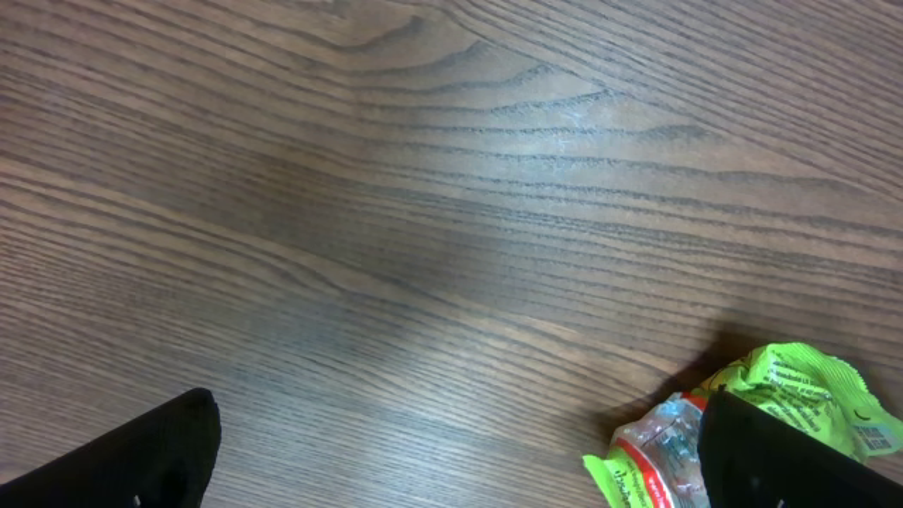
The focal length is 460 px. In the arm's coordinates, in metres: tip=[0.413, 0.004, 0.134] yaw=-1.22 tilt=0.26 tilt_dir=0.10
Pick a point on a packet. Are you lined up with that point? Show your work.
Packet: at (795, 381)
Where the gripper would land: (434, 265)
Gap right in the picture ≈ 0.169 m
Gap up in the picture ≈ -0.048 m
Picture right, in the arm's axes = (cos(yaw), sin(yaw)) = (cos(-1.22), sin(-1.22)) = (0.344, -0.939)
Picture up, in the arm's axes = (-sin(yaw), cos(yaw)) = (0.939, 0.344)
Move = gap right · picture right + gap up · picture up = 0.169 · (0.344, -0.939) + (-0.048) · (0.939, 0.344) = (0.013, -0.175) m
Target = tip + move = (0.413, 0.004) + (0.013, -0.175) = (0.426, -0.171) m
Distance to move = √(0.013² + (-0.175)²) = 0.175 m
Lined up (within 0.02 m)? 0.175 ≥ 0.02, so no
